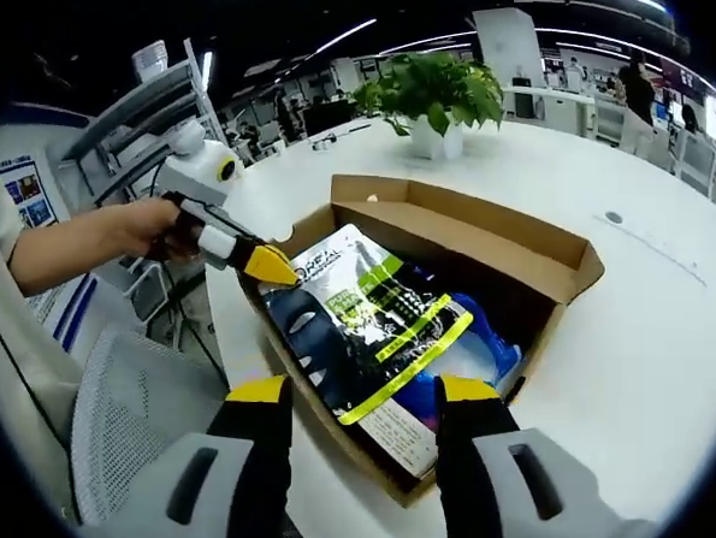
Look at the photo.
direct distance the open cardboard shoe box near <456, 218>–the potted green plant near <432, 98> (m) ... 0.32
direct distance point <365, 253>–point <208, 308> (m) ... 1.84
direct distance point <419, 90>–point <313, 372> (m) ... 0.56
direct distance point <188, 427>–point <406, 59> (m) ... 0.72
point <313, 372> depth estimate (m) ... 0.17
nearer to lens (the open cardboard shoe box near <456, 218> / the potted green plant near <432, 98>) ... open cardboard shoe box
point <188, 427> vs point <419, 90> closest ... point <188, 427>
